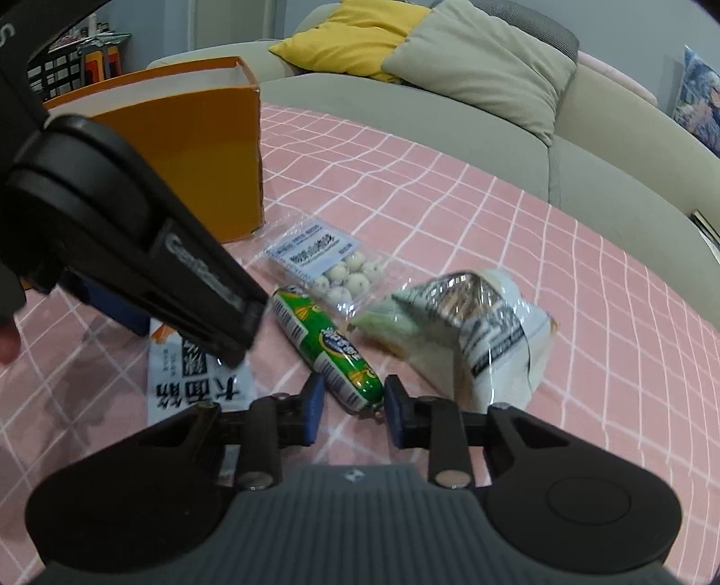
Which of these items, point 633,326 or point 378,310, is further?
point 633,326

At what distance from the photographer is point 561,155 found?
1.885 feet

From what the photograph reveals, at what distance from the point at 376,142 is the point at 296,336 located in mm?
333

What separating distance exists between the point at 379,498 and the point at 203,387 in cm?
12.8

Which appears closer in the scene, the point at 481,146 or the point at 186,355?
the point at 186,355

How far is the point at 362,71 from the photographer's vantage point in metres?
0.72

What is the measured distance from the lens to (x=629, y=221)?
0.41m

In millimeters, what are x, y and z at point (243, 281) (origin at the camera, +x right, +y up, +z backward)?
(-31, 6, -89)

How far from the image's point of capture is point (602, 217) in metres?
0.40

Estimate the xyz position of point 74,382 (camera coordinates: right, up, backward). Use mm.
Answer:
(-164, -45, -141)

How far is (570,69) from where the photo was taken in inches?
25.57

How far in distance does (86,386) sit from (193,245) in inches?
5.74

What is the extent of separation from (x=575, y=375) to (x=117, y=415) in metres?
0.28

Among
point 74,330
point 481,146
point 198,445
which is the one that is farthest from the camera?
point 481,146

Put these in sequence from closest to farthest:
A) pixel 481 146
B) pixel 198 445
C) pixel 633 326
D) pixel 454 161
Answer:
pixel 198 445 → pixel 633 326 → pixel 454 161 → pixel 481 146

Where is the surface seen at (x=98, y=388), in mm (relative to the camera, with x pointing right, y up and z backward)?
(-144, -46, -143)

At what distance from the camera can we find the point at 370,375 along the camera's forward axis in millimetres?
148

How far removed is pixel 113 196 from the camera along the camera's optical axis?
0.180 ft

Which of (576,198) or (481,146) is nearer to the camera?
(576,198)

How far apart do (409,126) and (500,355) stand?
18.64 inches

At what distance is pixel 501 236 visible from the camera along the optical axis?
0.29 m

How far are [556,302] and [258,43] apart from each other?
43.24 inches

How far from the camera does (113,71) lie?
1.51 meters
